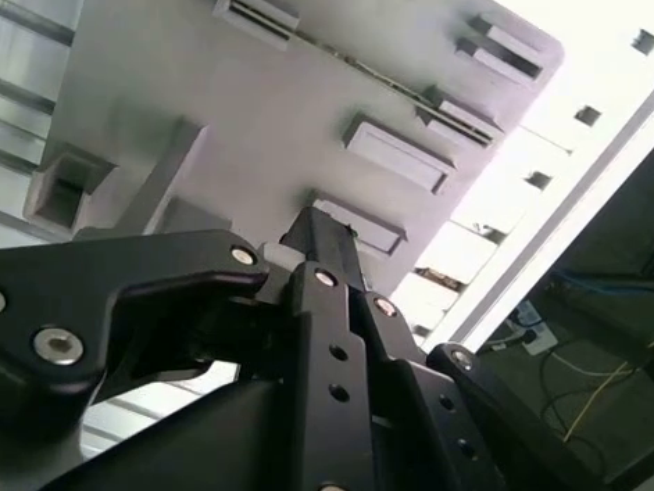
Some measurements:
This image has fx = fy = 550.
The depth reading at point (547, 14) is 273 mm.
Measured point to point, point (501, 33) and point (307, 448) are 227 mm apart.
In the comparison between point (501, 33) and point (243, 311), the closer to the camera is point (243, 311).
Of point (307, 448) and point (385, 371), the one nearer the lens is point (307, 448).
